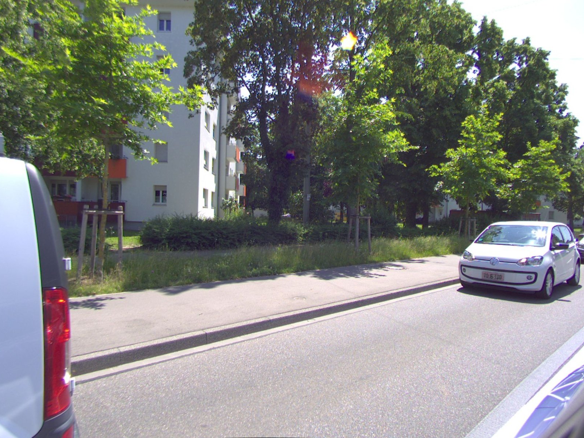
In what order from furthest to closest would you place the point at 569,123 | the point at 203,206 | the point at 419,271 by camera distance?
the point at 569,123 > the point at 203,206 > the point at 419,271

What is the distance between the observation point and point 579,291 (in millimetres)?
8025

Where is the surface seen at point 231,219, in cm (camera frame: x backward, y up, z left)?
(-1451, -2, 246)

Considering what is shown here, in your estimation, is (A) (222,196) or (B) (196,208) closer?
(B) (196,208)

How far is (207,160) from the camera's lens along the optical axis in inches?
1029

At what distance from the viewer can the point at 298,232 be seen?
49.1ft

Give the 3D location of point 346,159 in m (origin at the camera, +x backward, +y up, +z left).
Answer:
(-11.21, 1.75, -1.64)

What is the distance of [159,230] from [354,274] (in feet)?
22.8

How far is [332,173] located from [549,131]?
91.1ft

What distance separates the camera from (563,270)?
7.91 meters

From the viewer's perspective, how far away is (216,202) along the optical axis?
30.3 meters

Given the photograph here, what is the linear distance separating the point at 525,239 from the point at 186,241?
948cm

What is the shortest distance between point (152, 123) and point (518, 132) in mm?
34266

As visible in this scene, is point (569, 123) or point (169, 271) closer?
point (169, 271)

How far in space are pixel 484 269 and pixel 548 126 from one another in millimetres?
31342

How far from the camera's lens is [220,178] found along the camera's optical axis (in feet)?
102

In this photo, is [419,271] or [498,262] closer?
[498,262]

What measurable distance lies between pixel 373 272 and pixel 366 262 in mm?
1655

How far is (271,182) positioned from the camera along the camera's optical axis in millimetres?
14719

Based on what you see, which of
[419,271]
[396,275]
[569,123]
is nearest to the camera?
[396,275]

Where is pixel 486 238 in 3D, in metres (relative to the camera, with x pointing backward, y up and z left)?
(-9.62, -0.48, -4.94)

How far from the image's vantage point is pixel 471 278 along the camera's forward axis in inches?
313

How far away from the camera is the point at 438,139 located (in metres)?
23.0
